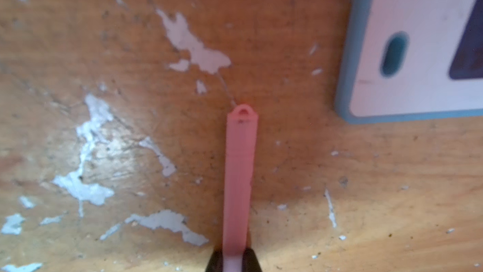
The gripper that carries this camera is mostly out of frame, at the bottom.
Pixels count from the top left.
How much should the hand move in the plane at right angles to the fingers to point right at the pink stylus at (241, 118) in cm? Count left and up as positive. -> -0.1, 6.2
